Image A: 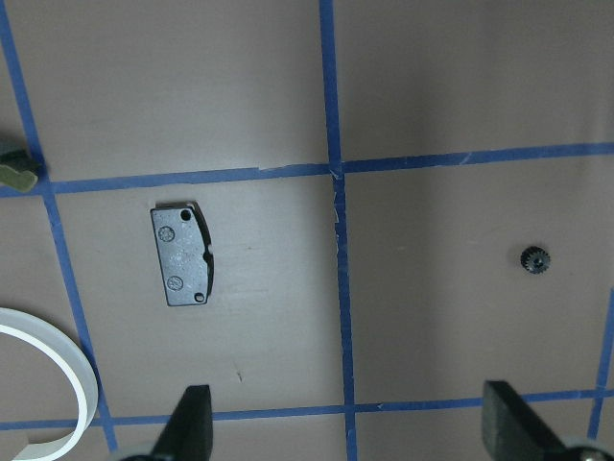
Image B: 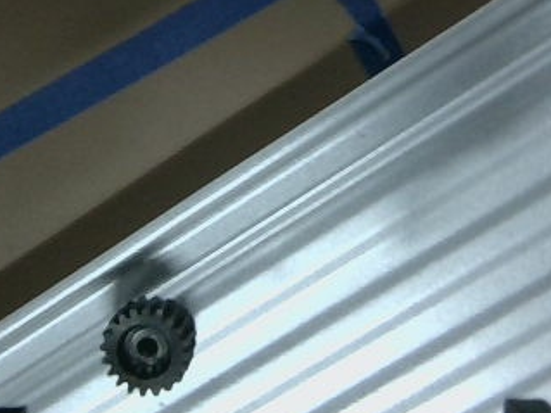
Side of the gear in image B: left.
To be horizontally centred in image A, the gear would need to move left.
